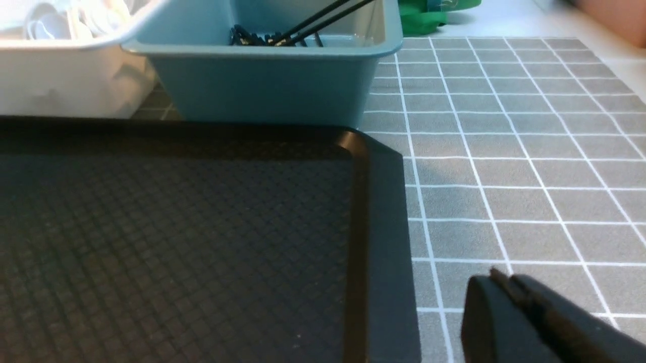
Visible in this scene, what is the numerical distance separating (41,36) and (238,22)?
23.3 cm

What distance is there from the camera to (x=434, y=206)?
0.347 m

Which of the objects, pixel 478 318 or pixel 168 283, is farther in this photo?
pixel 168 283

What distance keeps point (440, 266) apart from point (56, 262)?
0.831 ft

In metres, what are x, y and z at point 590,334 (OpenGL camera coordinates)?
(0.046, -0.026, -0.083)

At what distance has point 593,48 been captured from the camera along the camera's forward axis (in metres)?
0.576

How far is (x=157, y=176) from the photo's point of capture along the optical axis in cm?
37.8

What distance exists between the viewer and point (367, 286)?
24.7 cm

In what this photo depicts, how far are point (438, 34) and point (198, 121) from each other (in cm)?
36.6

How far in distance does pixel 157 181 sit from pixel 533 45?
485 millimetres

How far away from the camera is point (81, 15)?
508 mm

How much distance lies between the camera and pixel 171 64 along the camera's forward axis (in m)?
0.373

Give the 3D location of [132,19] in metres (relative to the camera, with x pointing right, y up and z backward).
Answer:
(-0.174, 0.149, -0.401)

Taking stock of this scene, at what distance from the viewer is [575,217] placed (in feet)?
1.100

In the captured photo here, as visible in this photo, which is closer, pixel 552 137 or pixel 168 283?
pixel 168 283

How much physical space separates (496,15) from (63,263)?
2.100 feet

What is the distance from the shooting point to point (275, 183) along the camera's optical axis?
1.207ft

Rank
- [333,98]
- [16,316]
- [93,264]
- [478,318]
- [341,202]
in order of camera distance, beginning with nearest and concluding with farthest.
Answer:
[478,318]
[16,316]
[93,264]
[341,202]
[333,98]

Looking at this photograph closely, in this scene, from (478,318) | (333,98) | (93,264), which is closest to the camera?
(478,318)

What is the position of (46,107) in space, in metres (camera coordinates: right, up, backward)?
(-0.266, 0.077, -0.428)

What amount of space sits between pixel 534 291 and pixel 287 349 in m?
0.179

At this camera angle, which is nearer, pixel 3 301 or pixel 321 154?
pixel 3 301

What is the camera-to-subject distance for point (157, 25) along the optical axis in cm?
41.6
